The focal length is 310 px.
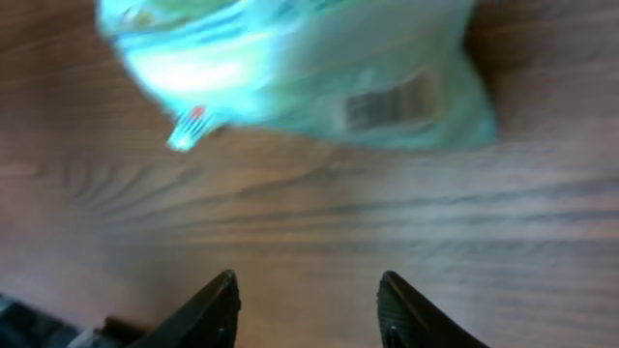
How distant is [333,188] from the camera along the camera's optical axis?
0.15 metres

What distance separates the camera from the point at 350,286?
17.1 cm

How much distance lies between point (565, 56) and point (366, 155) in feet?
0.23

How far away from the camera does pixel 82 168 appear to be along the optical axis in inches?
9.28

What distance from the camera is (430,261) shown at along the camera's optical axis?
0.467 feet

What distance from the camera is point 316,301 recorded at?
0.621 ft

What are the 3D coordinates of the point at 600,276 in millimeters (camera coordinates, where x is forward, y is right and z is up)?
(115, 108, -38)

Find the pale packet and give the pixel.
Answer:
(289,67)

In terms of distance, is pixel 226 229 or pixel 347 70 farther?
pixel 226 229

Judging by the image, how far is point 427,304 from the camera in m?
0.07

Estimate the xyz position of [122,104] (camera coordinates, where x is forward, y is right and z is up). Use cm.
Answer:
(18.3, -10.8, 4.0)

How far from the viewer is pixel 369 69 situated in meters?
0.08

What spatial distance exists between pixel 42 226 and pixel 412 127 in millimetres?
392

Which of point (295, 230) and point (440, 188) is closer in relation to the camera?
point (440, 188)

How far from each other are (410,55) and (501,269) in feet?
0.33

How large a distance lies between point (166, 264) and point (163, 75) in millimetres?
197

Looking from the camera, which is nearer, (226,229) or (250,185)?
(250,185)

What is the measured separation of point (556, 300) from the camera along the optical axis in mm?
126
